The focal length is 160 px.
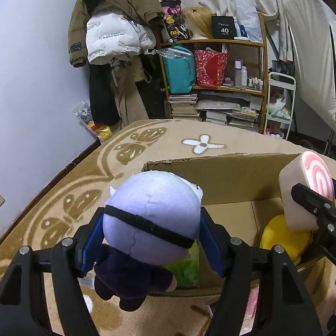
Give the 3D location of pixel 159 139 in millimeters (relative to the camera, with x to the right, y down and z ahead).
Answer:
(-24, -84, 456)

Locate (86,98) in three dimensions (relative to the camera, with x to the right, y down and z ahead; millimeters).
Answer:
(-620, -548, 1034)

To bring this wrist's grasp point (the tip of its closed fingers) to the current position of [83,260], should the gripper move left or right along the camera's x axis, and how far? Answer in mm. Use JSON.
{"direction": "left", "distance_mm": 25}

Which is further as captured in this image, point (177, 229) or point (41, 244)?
point (41, 244)

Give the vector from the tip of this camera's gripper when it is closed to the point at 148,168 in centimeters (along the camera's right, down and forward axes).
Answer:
(-1.0, -3.5, 6.5)

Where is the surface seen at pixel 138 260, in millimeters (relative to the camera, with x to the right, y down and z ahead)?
(-17, 57, 85)

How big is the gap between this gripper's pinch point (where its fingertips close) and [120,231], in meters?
0.046

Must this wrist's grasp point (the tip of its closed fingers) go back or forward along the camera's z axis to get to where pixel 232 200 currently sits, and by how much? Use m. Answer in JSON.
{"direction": "forward", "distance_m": 0.123}

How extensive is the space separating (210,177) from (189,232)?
0.423 feet

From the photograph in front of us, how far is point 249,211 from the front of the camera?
243 mm

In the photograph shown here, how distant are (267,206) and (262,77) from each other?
1001 mm

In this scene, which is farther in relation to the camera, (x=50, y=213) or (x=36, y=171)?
(x=36, y=171)

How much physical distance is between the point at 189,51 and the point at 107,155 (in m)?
0.838

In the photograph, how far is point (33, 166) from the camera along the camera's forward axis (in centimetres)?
79.6

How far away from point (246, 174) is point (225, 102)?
0.959 metres

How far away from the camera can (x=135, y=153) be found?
427 mm

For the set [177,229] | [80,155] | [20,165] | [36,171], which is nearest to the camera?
[177,229]

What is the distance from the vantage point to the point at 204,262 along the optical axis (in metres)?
0.194

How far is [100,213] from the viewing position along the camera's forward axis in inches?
3.79

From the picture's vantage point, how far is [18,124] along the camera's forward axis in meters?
0.631

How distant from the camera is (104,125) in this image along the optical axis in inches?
41.68

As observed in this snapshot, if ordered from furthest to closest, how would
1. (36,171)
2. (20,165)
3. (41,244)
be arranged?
(36,171) > (20,165) > (41,244)

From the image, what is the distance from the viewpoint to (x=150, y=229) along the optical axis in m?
0.082

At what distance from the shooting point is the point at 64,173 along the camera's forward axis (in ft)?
3.368

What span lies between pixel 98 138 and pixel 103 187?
95.7 cm

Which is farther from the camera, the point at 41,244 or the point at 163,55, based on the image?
the point at 163,55

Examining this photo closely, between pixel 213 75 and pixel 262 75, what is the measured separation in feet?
1.247
